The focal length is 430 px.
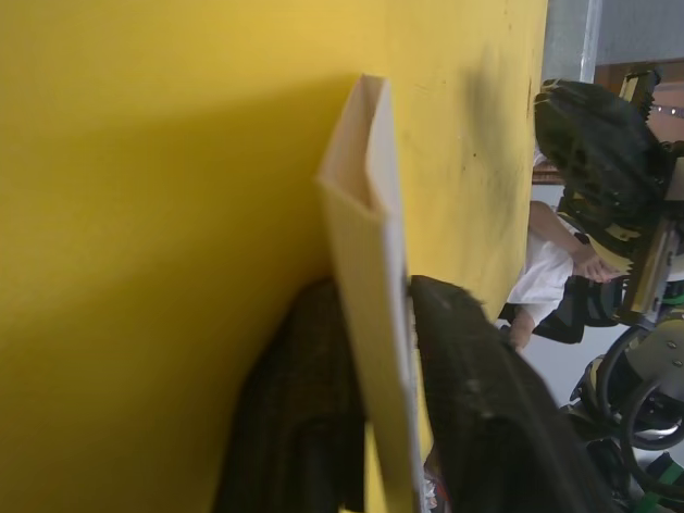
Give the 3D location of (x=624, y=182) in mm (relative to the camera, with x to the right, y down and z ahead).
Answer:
(105, -28, 159)

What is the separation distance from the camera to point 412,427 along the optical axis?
73 millimetres

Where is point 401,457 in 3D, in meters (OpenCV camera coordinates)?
(0.010, 0.035, 0.075)

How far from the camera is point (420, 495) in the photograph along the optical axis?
3.00 inches

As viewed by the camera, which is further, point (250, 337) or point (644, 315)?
point (644, 315)

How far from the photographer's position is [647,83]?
0.196m

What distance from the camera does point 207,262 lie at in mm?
61

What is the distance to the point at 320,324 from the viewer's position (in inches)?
2.68

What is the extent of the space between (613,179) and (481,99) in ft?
0.199

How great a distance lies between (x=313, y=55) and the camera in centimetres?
7.2

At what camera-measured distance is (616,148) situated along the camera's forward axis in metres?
0.149

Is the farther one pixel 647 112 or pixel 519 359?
pixel 647 112

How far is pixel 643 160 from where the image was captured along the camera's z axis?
15.4 centimetres

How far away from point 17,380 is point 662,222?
0.204m

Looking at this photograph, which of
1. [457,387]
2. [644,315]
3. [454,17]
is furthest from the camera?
[644,315]

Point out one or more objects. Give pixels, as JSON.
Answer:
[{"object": "matchbox", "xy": [369, 267]}]

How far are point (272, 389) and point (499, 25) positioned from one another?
195 mm
